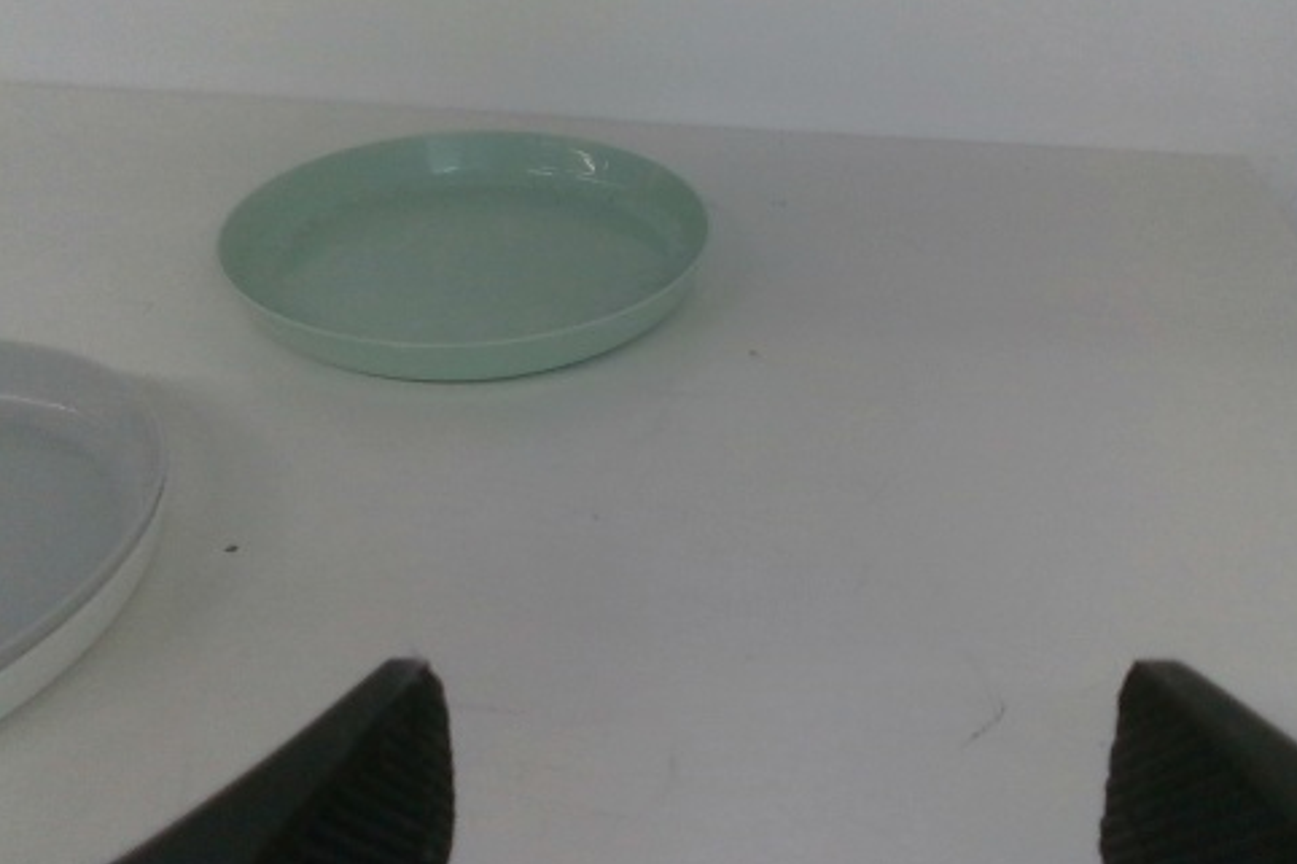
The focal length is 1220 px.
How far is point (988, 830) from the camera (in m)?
0.28
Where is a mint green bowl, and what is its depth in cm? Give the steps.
Location: (469, 254)
Edge pixels: (221, 255), (695, 255)
Apparent size = 695 - 221 = 474 px
Actual size ≈ 17.5 cm
Depth = focal length · actual size / apparent size = 1220 · 17.5 / 474 = 45.0 cm
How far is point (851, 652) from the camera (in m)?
0.32
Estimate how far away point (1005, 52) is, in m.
0.59
